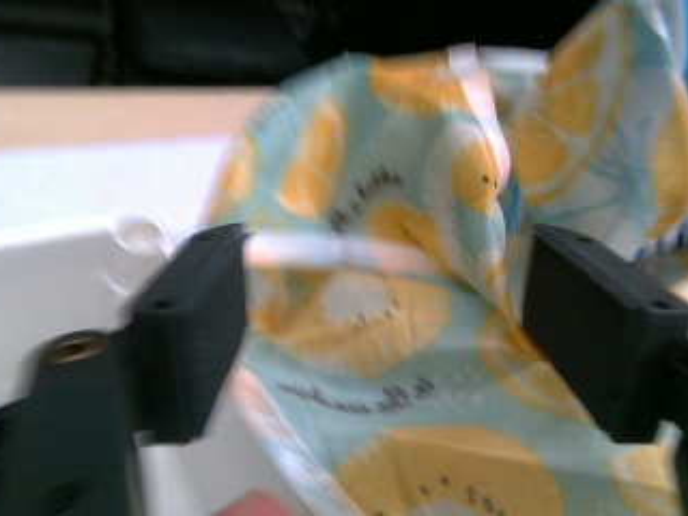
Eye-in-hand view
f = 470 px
Prompt: i need the depth for the point at [130, 188]
Report lengths in metres.
Response: About 0.301 m.

Prompt: Camera-to-point at [48, 280] range? Report lengths in metres.
Response: About 0.171 m.

Prompt: What distance is there between the point at [48, 355] and the point at [680, 323]? Report lengths in metres.
Response: About 0.094 m.

Prompt: Check whether the point at [218, 456] lies at a greater depth than the point at [213, 302].
Response: Yes.

Prompt: What's the camera depth reading for the point at [97, 175]? Report lengths in metres.
Response: About 0.301 m.

Prompt: Distance of the point at [48, 280] relative to the point at [97, 175]? Report lengths in metres.
Response: About 0.152 m.

Prompt: How much distance separates the camera from the point at [48, 355]? Report lengths in metres.
Response: About 0.066 m.

